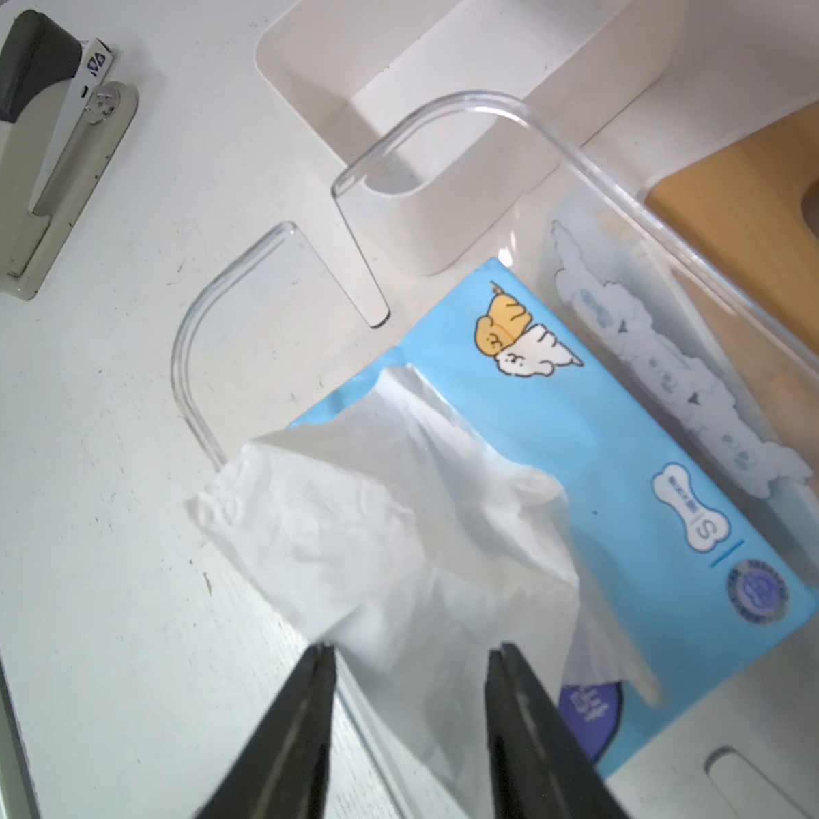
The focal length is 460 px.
the blue tissue paper pack at pixel (707,598) left or right of hand - Right
depth reading for the blue tissue paper pack at pixel (707,598) - 121 mm
